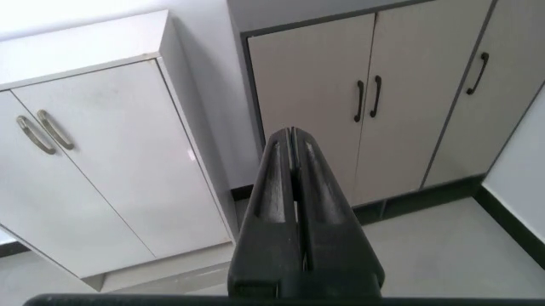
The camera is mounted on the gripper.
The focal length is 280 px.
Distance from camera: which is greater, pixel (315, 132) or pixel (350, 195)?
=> Pixel (350, 195)
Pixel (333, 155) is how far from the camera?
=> 82.1 centimetres
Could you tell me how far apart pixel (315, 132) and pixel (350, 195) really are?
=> 38.7 centimetres
